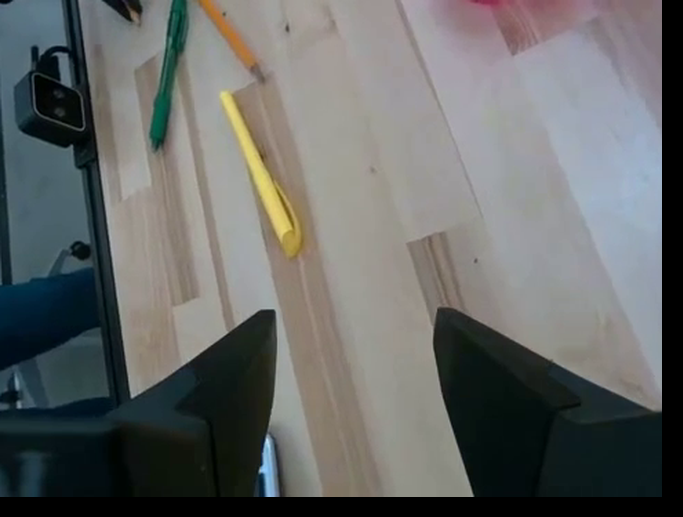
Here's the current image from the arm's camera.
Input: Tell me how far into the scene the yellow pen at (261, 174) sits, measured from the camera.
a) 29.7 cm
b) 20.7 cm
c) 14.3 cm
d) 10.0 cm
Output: a
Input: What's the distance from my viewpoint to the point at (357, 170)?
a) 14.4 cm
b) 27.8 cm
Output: b
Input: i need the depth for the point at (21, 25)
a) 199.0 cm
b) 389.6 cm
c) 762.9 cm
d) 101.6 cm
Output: a
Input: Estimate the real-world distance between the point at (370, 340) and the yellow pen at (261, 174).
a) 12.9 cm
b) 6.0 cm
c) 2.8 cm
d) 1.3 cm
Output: a
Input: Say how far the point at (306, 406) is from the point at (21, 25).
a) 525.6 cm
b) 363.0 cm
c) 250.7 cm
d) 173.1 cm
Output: c
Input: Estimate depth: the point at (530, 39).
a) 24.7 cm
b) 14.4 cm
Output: a
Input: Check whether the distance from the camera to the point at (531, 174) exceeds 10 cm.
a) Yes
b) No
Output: a
